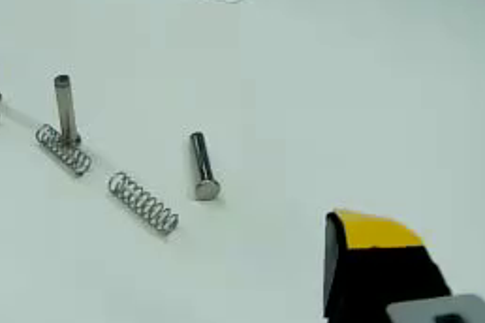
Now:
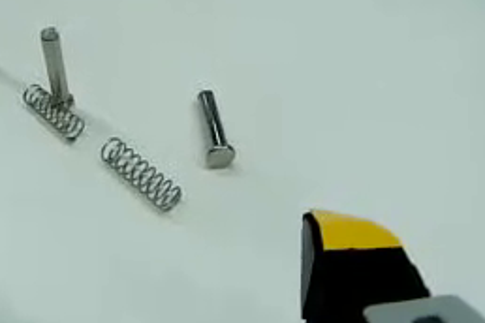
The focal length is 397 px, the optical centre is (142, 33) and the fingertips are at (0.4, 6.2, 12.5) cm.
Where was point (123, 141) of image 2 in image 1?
[127, 175]
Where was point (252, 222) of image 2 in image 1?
[242, 248]
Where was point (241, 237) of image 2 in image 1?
[229, 259]
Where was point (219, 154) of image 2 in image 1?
[206, 188]
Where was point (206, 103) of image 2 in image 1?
[196, 143]
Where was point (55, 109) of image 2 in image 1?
[65, 147]
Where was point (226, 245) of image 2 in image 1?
[216, 266]
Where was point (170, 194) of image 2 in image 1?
[169, 220]
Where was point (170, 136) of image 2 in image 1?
[166, 170]
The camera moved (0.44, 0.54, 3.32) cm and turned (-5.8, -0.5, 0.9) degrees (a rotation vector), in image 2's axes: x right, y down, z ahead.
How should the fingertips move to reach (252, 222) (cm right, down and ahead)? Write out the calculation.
Same point in image 1: (242, 248)
Lens distortion: too large to triangulate
Depth ≈ 18.1 cm
Right of the camera ≈ 5.7 cm
Down from the camera ≈ 9.7 cm
From the fingertips = (right, down, depth) - fingertips = (5.7, 9.7, 18.1) - (0.4, 6.2, 12.5) = (5.3, 3.5, 5.6) cm
Between the fingers? no
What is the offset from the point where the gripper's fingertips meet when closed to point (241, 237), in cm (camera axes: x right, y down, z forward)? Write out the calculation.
Same point in image 1: (229, 259)
Lens distortion: too large to triangulate
Depth ≈ 17.4 cm
Right of the camera ≈ 4.9 cm
Down from the camera ≈ 10.2 cm
From the fingertips = (right, down, depth) - fingertips = (4.9, 10.2, 17.4) - (0.4, 6.2, 12.5) = (4.5, 4.0, 4.9) cm
Between the fingers? no
